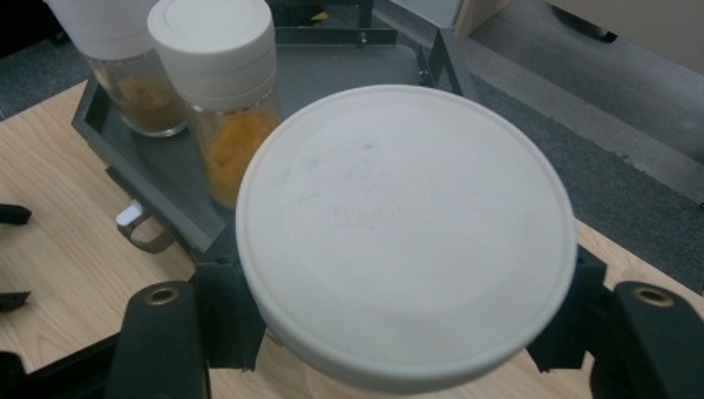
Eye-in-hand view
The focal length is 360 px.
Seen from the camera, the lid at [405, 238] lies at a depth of 7.2 cm.
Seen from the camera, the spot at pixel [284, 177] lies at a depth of 7.9 cm.
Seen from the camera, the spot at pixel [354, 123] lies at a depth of 8.6 cm.
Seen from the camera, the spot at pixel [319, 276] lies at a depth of 6.8 cm.
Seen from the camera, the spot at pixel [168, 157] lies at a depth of 27.5 cm.
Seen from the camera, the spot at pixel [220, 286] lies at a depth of 7.3 cm.
